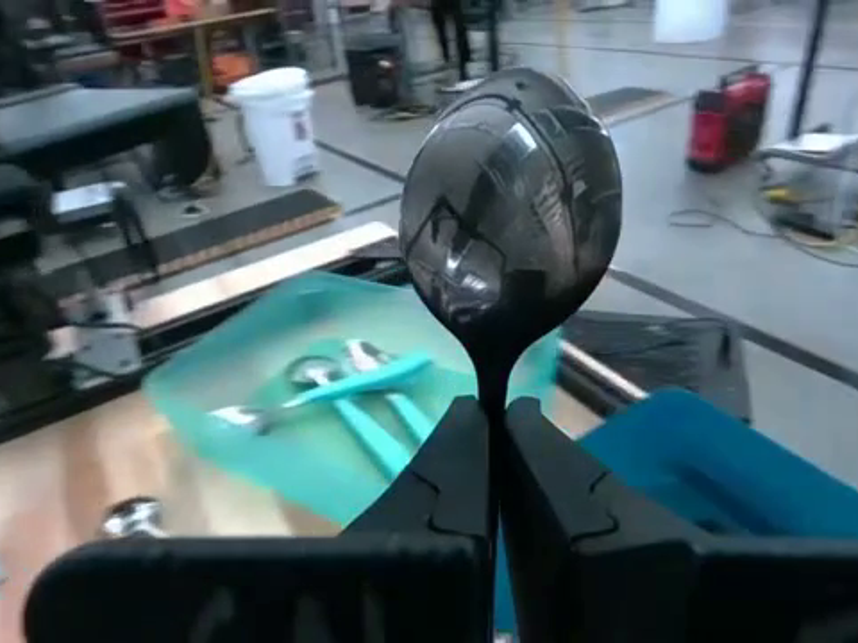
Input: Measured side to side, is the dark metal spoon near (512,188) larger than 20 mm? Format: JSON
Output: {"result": true}
